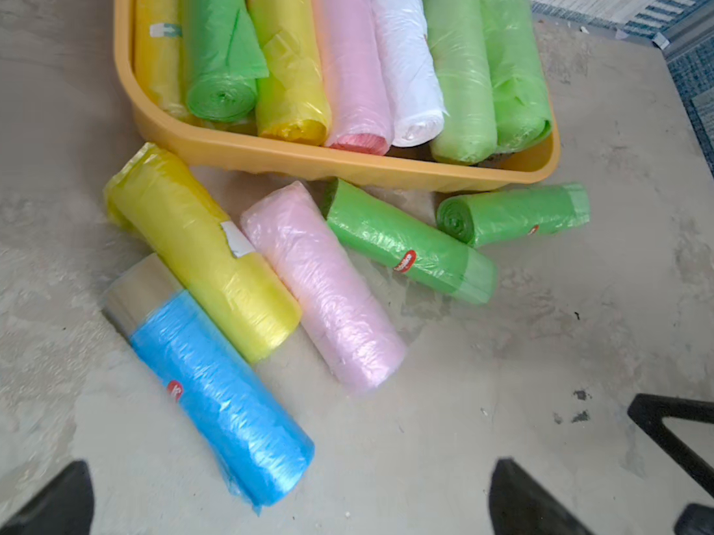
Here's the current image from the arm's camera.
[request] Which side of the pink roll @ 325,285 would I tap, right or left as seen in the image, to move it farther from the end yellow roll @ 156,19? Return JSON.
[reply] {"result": "left"}
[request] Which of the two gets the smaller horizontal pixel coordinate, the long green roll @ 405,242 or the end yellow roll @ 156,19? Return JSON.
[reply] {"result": "the end yellow roll"}
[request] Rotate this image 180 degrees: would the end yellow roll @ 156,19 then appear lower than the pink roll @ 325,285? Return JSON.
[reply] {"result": "yes"}
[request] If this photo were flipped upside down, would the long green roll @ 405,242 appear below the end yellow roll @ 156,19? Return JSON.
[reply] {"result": "no"}
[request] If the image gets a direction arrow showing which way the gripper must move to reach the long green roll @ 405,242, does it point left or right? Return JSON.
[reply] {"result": "right"}
